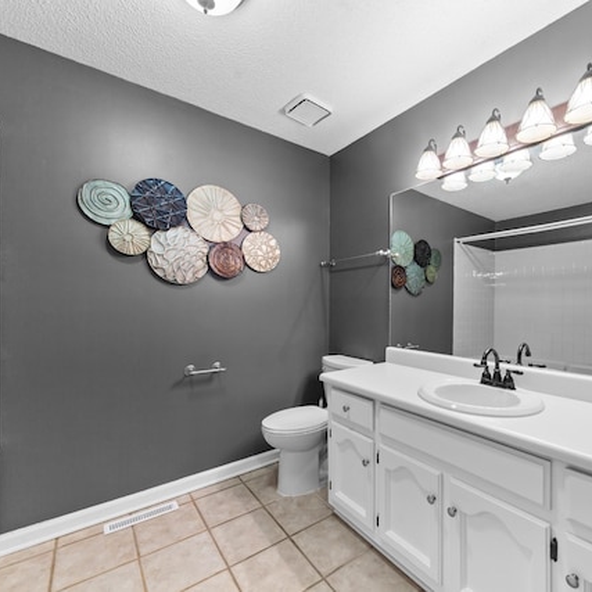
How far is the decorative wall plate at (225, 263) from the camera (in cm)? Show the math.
Opposite edges: (226, 242), (226, 279)
True span ≈ 24.2 cm
Span in the image = 279 − 242 = 37 px
Focal length ≈ 330 px
Depth = focal length × true span ÷ span in the image = 330 × 24.2 ÷ 37 = 215.8 cm
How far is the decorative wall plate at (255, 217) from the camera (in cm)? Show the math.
Opposite edges: (241, 217), (269, 217)
True span ≈ 19.4 cm
Span in the image = 269 − 241 = 28 px
Depth = focal length × true span ÷ span in the image = 330 × 19.4 ÷ 28 = 228.6 cm
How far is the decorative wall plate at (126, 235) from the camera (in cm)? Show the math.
Opposite edges: (107, 237), (151, 237)
True span ≈ 24.3 cm
Span in the image = 151 − 107 = 44 px
Depth = focal length × true span ÷ span in the image = 330 × 24.3 ÷ 44 = 182.2 cm
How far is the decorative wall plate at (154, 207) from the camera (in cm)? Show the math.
Opposite edges: (130, 204), (186, 204)
True span ≈ 32.2 cm
Span in the image = 186 − 130 = 56 px
Depth = focal length × true span ÷ span in the image = 330 × 32.2 ÷ 56 = 189.8 cm
